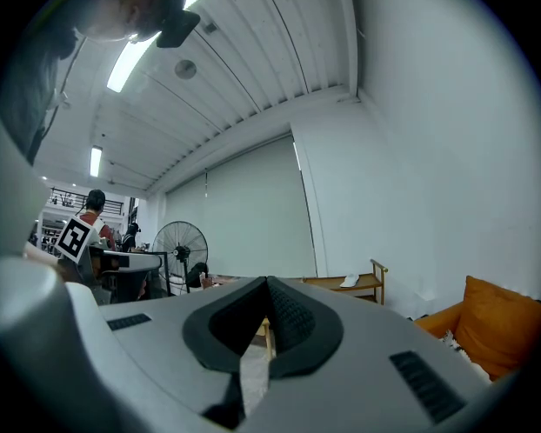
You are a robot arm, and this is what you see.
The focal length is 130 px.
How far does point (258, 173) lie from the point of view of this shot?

1.74 m

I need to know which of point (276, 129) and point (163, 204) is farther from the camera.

point (163, 204)

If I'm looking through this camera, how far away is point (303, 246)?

1.42 m

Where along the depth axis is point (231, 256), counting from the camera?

1.78 m

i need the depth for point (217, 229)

1.94 m

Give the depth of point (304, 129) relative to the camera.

1.39 m

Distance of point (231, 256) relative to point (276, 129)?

1.87 m

